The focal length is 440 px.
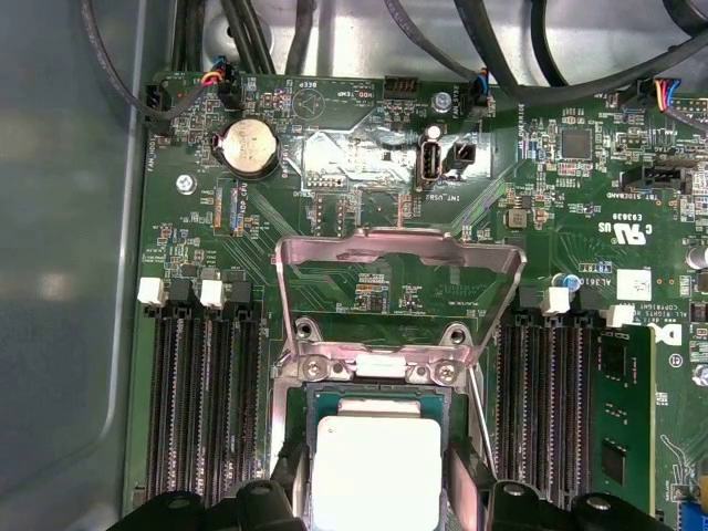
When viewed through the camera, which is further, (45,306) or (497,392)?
(497,392)

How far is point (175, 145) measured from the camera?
0.166 metres

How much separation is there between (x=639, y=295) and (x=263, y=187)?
0.148 m

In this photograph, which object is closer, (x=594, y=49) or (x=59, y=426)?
(x=59, y=426)

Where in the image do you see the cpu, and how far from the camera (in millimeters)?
[376, 475], 147 millimeters

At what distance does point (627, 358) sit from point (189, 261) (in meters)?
0.154

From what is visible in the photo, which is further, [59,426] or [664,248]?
[664,248]

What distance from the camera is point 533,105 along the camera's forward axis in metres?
0.168

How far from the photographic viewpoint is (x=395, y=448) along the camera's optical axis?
5.80 inches

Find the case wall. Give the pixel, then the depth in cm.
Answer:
[65, 278], 12.7 cm

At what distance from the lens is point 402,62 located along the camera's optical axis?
0.182m

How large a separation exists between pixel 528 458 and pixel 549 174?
106 millimetres

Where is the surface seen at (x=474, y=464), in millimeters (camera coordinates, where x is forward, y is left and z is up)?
(126, -35, -56)

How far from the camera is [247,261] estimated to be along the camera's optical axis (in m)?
0.164

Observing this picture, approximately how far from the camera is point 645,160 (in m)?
0.168

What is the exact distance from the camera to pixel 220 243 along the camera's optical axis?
16.4 centimetres

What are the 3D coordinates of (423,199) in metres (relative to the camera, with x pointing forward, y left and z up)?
(0.166, -0.027, 0.027)

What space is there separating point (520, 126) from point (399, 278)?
75 millimetres

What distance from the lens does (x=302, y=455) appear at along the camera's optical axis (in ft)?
0.446
